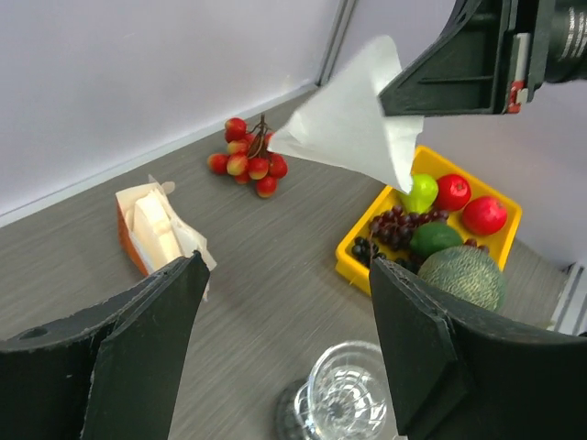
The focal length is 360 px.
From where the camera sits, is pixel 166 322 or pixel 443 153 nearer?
pixel 166 322

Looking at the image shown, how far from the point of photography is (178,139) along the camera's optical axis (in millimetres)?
705

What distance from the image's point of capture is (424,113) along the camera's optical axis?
0.855 feet

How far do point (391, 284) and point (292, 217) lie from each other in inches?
21.10

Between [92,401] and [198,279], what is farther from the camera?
[198,279]

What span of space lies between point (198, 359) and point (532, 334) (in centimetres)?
47.3

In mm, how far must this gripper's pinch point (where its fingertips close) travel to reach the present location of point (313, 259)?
467

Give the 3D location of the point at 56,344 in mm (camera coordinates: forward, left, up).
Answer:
(62, 42, -21)

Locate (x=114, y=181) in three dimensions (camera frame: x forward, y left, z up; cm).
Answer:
(61.3, 30.8, 6.8)

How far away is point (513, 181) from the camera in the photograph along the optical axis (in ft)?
2.50

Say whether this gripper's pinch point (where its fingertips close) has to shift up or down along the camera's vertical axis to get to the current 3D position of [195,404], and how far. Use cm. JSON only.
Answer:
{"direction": "down", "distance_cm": 21.0}

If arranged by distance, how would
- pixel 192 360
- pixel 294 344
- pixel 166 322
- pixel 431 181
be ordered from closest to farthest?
pixel 166 322, pixel 192 360, pixel 294 344, pixel 431 181

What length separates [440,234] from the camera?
584 mm

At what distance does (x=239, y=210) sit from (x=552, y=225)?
65.1cm

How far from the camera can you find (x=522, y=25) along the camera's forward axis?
24.1 centimetres

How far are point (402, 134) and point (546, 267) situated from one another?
2.146ft

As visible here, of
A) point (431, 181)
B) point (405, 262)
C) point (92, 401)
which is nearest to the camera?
point (92, 401)

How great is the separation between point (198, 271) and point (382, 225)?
538mm

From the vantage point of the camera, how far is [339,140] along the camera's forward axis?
233mm

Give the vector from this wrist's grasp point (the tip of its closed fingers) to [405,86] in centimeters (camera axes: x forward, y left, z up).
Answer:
(10.8, -8.3, 11.5)

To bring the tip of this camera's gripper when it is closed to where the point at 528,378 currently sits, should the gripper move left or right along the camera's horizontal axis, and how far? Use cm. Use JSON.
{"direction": "right", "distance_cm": 3.9}

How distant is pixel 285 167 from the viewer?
2.174 ft

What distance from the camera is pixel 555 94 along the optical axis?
0.64 meters

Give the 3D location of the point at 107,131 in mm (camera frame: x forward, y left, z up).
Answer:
(583, 304, 147)

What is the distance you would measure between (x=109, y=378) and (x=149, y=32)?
57.0cm

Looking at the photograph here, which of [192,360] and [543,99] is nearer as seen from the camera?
[192,360]

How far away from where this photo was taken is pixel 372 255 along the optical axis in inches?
22.54
